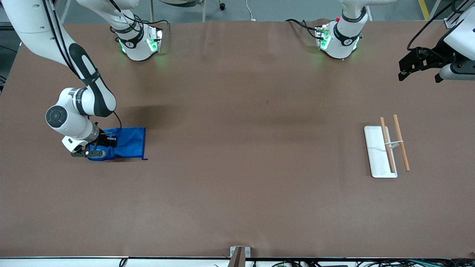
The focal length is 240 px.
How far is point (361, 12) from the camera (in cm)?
102.5
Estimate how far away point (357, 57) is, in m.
1.278
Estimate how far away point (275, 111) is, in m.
1.187
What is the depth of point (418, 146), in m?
1.111
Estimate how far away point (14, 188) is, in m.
1.070
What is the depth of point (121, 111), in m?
1.204
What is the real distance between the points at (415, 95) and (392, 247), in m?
0.736
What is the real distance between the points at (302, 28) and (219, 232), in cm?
115.2
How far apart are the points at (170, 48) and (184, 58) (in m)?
0.110
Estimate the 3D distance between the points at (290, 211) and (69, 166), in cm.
101.5
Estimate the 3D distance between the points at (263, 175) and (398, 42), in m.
1.057
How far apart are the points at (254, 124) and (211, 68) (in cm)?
39.1
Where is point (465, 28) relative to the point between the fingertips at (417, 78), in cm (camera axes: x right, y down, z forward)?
-6.2, -4.4, -19.9
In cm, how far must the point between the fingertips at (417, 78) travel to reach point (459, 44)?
21.3
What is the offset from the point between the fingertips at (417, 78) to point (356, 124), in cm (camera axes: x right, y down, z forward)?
10.0, 9.9, 52.3
